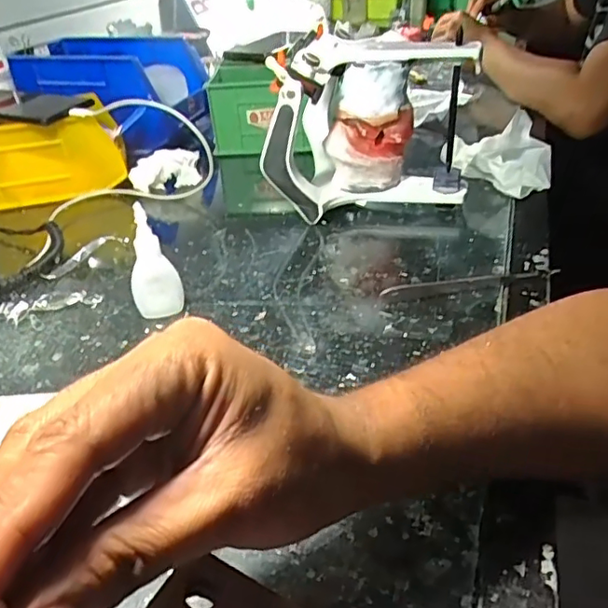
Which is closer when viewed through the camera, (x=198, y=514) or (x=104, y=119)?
(x=198, y=514)

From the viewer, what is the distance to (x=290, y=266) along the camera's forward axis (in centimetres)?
49.0

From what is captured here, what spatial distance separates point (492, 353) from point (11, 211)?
0.55 metres

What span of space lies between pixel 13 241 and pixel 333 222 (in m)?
0.31

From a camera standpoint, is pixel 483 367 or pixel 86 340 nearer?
pixel 483 367

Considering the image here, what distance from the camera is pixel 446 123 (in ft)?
2.54

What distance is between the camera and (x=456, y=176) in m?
0.54

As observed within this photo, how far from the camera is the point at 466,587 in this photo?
25.4cm

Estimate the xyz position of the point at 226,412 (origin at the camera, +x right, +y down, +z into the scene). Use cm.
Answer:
(-2.3, 3.2, 16.8)

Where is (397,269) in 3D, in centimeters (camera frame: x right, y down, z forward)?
(7.8, -2.9, 47.5)

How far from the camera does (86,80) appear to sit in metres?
0.71

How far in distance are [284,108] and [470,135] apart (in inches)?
14.58

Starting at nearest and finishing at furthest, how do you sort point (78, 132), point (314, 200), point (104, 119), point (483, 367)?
point (483, 367)
point (314, 200)
point (78, 132)
point (104, 119)

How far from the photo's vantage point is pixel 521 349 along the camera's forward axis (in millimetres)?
271

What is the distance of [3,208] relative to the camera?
62.0cm

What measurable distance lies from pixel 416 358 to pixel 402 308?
0.06 m

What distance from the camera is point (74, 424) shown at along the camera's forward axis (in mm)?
143

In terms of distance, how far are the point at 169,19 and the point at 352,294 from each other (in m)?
0.86

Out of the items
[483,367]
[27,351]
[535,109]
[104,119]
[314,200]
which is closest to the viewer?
[483,367]

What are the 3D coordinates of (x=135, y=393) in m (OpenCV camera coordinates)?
(-0.045, 0.024, 0.154)

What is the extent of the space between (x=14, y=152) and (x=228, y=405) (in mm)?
540

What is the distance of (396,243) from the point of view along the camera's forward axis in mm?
568
